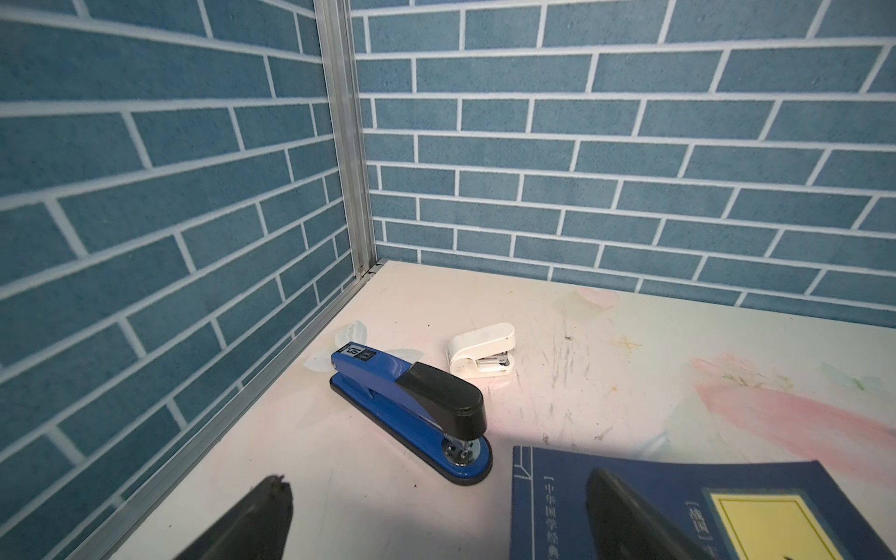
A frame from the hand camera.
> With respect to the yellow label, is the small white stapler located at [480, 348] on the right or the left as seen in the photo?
left
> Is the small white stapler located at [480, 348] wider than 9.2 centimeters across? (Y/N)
N.
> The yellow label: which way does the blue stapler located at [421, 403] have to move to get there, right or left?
right
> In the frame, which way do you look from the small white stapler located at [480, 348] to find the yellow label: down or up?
down
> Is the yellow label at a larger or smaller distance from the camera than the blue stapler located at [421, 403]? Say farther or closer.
closer
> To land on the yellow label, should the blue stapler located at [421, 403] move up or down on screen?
down
